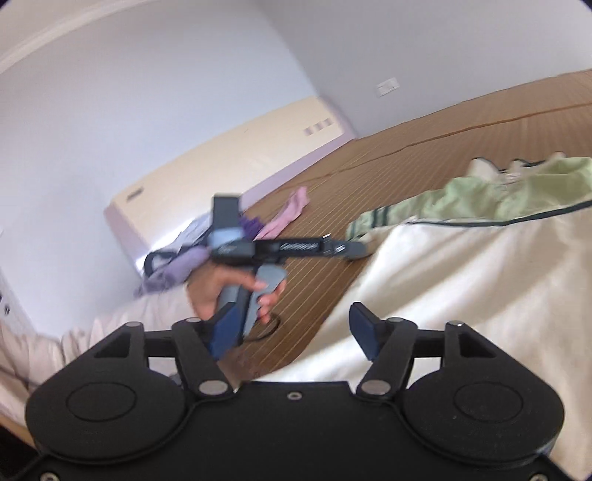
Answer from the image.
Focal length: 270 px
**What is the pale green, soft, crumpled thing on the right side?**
It is a piece of fabric, possibly a garment.

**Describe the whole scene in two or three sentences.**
The view is tilted and shows a brown striped surface with cream, green, pink and purple fabrics on or near it, against plain pale walls. A person's hand reaches in from the left, holding a black and grey handheld device. Black gripper parts fill the bottom edge of the photo.

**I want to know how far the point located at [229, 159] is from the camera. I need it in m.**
about 1.59 metres

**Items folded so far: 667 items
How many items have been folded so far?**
667 items

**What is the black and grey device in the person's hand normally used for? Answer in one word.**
Gripping

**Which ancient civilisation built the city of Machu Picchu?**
Machu Picchu was built by the Inca.

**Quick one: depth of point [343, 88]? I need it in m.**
about 1.87 metres

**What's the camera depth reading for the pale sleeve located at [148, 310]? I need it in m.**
about 0.30 metres

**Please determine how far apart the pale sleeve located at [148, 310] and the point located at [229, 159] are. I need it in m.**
about 1.43 metres

